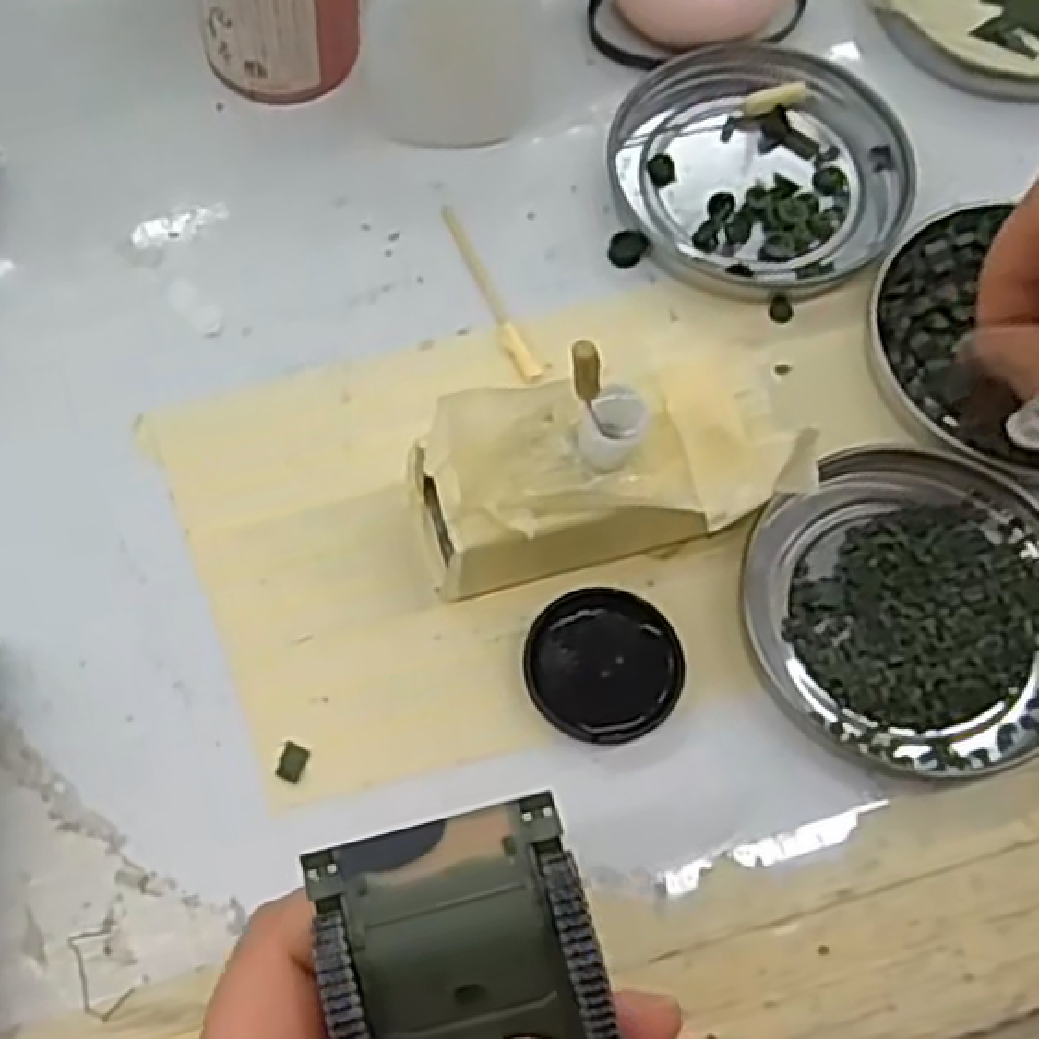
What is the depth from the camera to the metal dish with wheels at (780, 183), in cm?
31.5
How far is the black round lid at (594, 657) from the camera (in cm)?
26.7
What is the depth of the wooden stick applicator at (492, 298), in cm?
30.6
